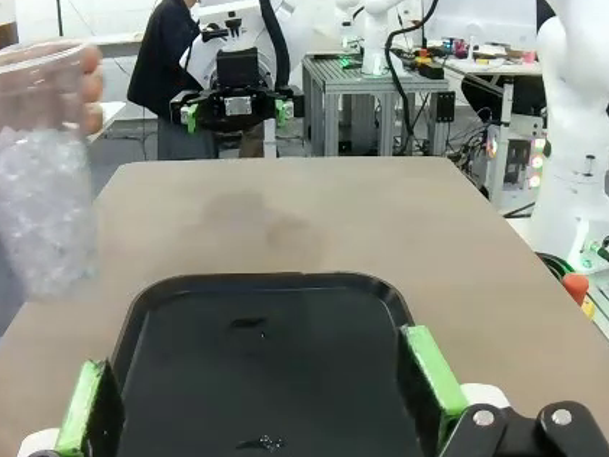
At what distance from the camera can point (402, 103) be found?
239.8cm

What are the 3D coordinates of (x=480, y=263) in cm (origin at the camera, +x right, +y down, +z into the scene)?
(21.1, 4.2, 59.8)

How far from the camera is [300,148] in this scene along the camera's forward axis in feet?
10.18

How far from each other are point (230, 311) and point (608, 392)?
369mm

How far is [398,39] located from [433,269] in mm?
2471

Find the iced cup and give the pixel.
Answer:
[41,201]

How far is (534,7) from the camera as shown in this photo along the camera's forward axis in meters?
2.10

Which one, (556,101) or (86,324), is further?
(556,101)

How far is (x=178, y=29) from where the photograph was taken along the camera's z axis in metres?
1.94

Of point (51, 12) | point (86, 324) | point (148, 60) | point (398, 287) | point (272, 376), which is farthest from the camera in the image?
point (51, 12)

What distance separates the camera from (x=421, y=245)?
63.4 cm

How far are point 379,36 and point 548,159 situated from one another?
5.932 feet

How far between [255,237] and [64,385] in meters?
0.31

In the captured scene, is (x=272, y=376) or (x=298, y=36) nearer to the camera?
(x=272, y=376)

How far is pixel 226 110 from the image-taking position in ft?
1.88

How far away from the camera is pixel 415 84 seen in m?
2.34

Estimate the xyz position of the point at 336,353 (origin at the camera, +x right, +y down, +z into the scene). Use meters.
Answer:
(0.029, 0.111, 0.455)

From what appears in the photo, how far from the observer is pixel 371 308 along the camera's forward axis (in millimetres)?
514
